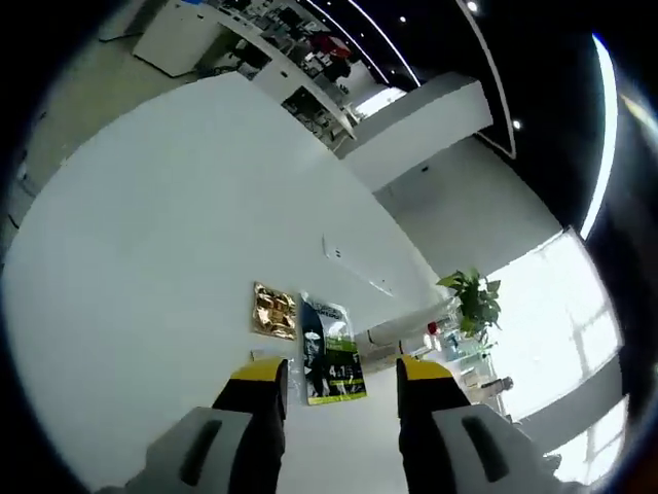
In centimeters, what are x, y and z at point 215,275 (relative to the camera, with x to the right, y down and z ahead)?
(-13.9, 1.6, 21.6)

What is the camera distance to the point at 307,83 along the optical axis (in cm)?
171.8

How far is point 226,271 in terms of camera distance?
0.23 m

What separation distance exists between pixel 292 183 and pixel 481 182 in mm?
3042

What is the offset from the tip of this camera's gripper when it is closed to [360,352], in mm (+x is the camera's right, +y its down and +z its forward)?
(37, 95, 201)

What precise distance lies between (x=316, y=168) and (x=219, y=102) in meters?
0.35

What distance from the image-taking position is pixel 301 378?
9.51 inches

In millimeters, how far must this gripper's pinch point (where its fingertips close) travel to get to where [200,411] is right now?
86

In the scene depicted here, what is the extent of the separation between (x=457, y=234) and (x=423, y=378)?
282.8cm

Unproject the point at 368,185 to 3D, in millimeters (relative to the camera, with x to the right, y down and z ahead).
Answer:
(397, -1002, 2761)

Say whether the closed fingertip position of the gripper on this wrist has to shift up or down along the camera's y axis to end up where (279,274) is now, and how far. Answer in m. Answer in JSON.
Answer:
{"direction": "up", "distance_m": 0.032}

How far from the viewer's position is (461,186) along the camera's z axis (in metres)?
2.62

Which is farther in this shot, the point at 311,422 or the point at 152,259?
the point at 311,422

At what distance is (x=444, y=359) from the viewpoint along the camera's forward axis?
794mm

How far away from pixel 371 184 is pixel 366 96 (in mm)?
3909

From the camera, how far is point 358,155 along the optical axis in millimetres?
2392

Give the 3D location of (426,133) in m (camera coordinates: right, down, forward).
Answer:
(1.053, -1.539, 2.141)

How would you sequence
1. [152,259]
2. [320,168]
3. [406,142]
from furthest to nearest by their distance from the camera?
[406,142] → [320,168] → [152,259]

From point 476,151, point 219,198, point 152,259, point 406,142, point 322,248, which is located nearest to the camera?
point 152,259

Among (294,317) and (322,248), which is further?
(322,248)

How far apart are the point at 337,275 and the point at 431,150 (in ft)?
8.74

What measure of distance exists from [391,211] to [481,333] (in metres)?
2.60

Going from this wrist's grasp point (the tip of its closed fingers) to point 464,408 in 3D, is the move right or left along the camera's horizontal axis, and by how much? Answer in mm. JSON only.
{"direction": "right", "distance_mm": 48}

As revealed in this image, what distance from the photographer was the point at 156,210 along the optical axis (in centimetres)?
17.6

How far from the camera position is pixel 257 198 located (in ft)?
1.10

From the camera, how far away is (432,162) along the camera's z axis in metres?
3.06

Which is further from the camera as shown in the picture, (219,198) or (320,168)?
(320,168)
